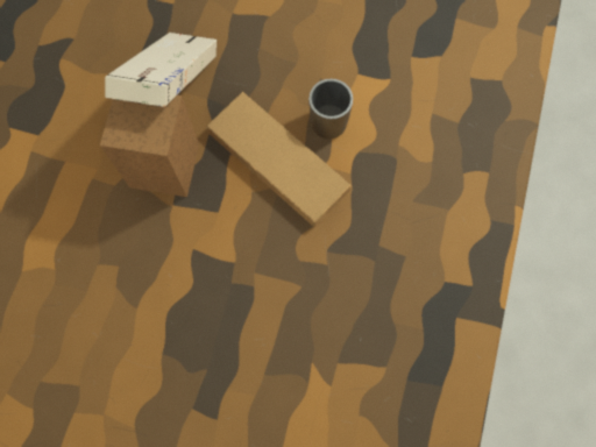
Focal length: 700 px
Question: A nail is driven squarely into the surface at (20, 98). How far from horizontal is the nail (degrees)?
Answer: Around 90 degrees.

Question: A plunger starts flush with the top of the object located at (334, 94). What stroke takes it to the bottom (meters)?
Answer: Around 0.038 m.

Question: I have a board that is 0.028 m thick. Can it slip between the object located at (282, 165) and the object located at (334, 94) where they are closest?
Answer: Nope.

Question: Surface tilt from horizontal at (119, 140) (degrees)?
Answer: Around 0 degrees.

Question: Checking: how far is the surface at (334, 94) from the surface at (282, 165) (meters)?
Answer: Around 0.071 m.

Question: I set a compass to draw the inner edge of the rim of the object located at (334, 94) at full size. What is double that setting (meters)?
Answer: Around 0.030 m.

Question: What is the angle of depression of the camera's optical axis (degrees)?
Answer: Around 73 degrees.

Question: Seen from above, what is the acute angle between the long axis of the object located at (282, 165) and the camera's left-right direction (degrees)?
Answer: Around 43 degrees.

